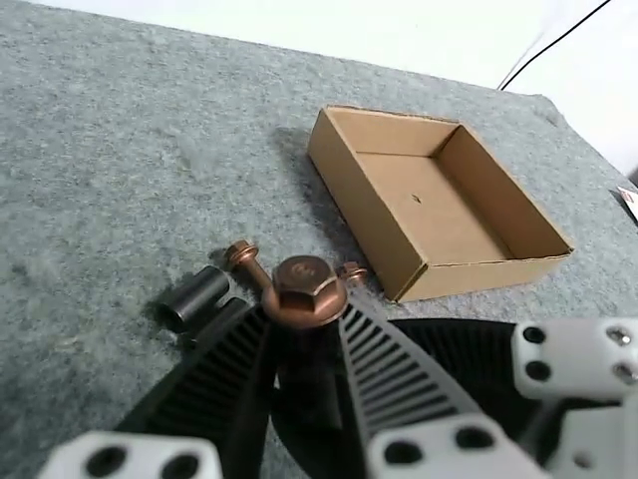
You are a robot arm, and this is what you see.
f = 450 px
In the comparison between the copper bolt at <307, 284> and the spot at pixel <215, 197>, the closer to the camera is the copper bolt at <307, 284>.
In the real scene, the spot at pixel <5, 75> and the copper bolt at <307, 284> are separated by 11.2 in, point to point.
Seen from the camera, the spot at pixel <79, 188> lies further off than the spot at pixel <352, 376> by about 6.1 in.
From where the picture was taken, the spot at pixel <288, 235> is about 10.8 in away.
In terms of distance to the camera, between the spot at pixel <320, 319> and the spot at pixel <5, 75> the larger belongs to the spot at pixel <5, 75>.
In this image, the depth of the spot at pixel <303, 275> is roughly 4.2 in.
